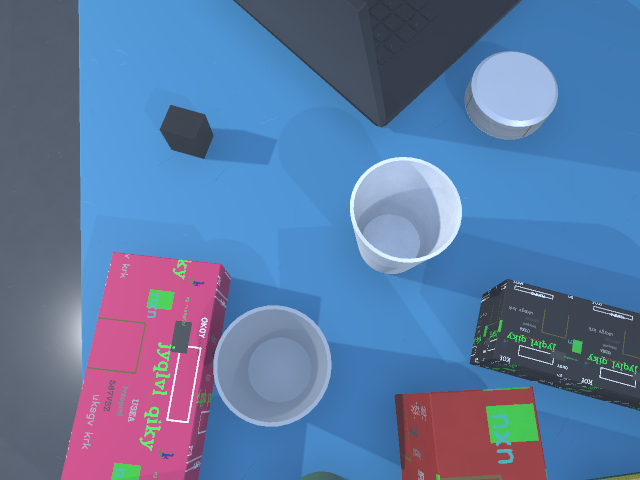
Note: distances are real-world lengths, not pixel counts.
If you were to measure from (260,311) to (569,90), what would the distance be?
402 millimetres

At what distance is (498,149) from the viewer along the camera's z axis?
541 millimetres

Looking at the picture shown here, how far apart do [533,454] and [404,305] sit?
20.0 cm

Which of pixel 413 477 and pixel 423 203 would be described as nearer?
pixel 413 477

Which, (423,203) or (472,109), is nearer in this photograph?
(423,203)

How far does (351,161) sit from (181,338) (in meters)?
0.238

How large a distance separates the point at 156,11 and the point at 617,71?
50.3cm

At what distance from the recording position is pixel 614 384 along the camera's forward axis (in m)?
0.407

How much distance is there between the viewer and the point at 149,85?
1.843 feet

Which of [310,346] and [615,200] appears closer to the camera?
[310,346]

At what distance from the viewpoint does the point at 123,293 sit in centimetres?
44.4

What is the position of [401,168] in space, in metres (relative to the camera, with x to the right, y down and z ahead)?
(0.068, -0.059, 0.442)

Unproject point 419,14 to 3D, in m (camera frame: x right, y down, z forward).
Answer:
(0.107, -0.242, 0.573)

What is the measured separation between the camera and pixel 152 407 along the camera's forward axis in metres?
0.419

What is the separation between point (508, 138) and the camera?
0.537m

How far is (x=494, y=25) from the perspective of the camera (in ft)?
1.902

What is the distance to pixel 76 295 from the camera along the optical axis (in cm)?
132.9

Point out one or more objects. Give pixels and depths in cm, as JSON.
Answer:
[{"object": "cup", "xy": [272, 366], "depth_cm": 47.6}]
